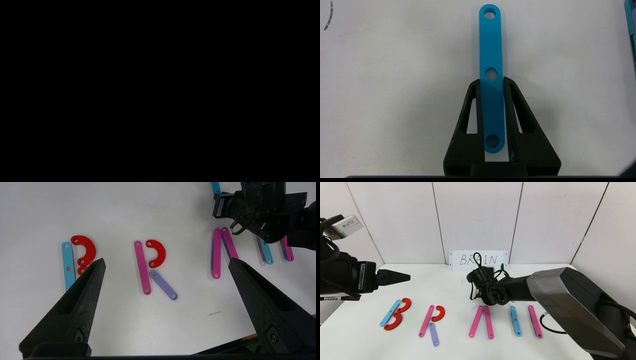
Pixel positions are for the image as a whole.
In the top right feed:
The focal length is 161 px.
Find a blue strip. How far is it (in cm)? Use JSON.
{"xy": [491, 73], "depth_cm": 13.1}
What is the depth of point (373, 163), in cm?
12.2
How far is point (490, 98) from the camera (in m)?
0.124
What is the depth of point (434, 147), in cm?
12.4
